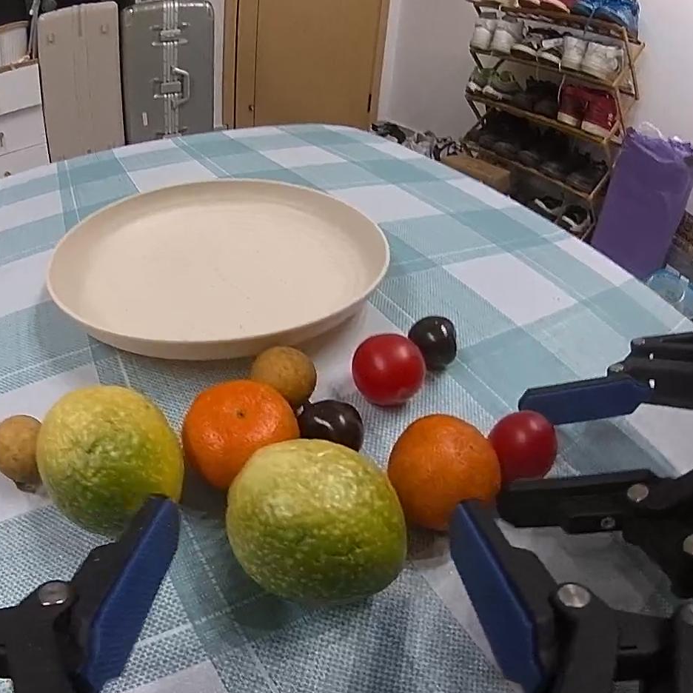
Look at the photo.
1. Which side edge of the image is the shoe rack at x=623, y=89 close to, right or left? Return JSON.
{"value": "right"}
2. Scanning the image column by column from left to right, which do you reach first, the tan fruit at x=281, y=366 or the red cherry tomato at x=389, y=369? Return JSON.
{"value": "the tan fruit"}
3. The arm must reach the red cherry tomato at x=389, y=369, starting from the tan fruit at x=281, y=366; which direction across the image is that, right or left? Return JSON.
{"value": "right"}
4. To tow the cream plate at x=207, y=269 toward the nearer side edge of the picture, do you pull it left? Return JSON.
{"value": "yes"}
